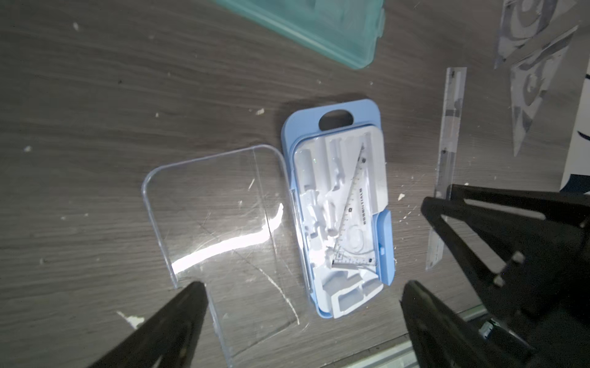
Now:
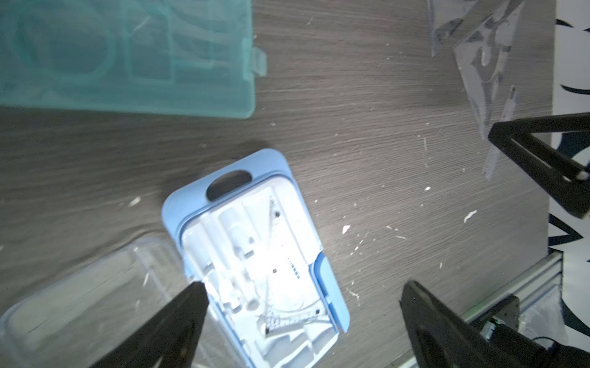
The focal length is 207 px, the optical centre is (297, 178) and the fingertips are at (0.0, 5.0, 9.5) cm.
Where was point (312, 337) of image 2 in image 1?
[363, 281]
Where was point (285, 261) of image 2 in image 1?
[359, 204]
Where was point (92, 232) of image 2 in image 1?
[223, 126]
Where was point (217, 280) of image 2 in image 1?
[310, 201]
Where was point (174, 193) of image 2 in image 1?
[296, 113]
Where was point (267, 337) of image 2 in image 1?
[332, 267]
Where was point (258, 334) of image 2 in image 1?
[325, 263]
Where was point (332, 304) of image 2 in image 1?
[385, 256]
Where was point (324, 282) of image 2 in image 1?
[383, 234]
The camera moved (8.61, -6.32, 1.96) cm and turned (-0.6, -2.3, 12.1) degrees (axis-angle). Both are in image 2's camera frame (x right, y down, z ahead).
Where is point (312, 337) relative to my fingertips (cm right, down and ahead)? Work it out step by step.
In image 1: (363, 281)
Lens distortion: small
Corrected for the turn = (363, 281) rotated by (0.6, 2.3, -12.1) degrees = (392, 263)
Disparity in x = 392 - 312 = 80 px
Pixels from centre = 392 - 297 = 95 px
Depth = (focal length * move right - pixels from centre * move ahead) / disparity = (207 * 8.61 - 95 * 1.96) / 80 = (1782.27 - 186.2) / 80 = 1596.07 / 80 = 20.0 cm
Right of the camera ≈ 1.5 cm
Down from the camera ≈ 14.5 cm
Offset = (right, down, depth) - fingertips = (1.5, 14.5, 20.0) - (0.0, 5.0, 9.5) = (1.5, 9.5, 10.5) cm
Between the fingers? no
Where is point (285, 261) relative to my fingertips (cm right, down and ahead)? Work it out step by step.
In image 1: (359, 204)
Lens distortion: small
Corrected for the turn = (359, 204) rotated by (0.6, 2.3, -12.1) degrees = (372, 188)
Disparity in x = 372 - 285 = 87 px
Pixels from centre = 372 - 297 = 75 px
Depth = (focal length * move right - pixels from centre * move ahead) / disparity = (207 * 8.61 - 75 * 1.96) / 87 = (1782.27 - 147) / 87 = 1635.27 / 87 = 18.8 cm
Right of the camera ≈ -1.1 cm
Down from the camera ≈ 7.0 cm
Offset = (right, down, depth) - fingertips = (-1.1, 7.0, 18.8) - (0.0, 5.0, 9.5) = (-1.1, 2.0, 9.3) cm
Between the fingers? no
